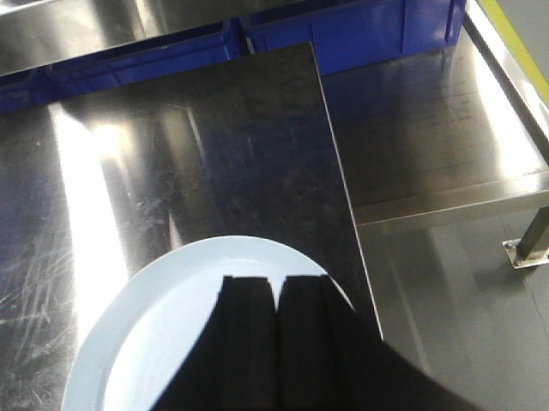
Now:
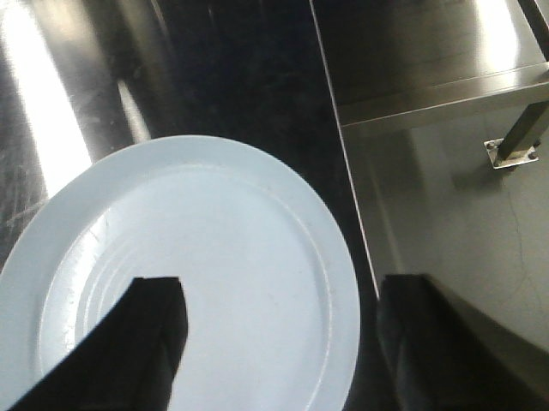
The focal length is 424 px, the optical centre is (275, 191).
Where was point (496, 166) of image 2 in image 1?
[516, 266]
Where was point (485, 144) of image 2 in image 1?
[504, 244]
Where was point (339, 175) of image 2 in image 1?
[357, 270]
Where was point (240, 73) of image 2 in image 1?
[276, 186]
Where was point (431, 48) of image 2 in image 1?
[442, 156]
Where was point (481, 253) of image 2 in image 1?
[509, 355]
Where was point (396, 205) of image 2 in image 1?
[420, 302]
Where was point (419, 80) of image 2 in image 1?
[433, 184]
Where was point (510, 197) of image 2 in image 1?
[534, 297]
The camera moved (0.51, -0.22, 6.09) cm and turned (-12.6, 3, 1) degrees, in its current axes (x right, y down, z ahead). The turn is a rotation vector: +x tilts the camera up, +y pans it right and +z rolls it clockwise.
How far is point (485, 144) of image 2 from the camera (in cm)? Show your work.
In image 1: (504, 244)
Lens distortion: small
Without the rotation = (504, 244) rotated by (12.6, -3, -1) degrees = (476, 146)
Shift in x = 476 − 485 = -9 px, too small to triangulate
Estimated depth ≈ 103.4 cm
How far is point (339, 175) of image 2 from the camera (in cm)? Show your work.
In image 1: (357, 270)
Lens distortion: small
Without the rotation = (357, 270) rotated by (12.6, -3, -1) degrees = (334, 174)
Shift in x = 334 − 339 = -5 px, too small to triangulate
Estimated depth ≈ 24.0 cm
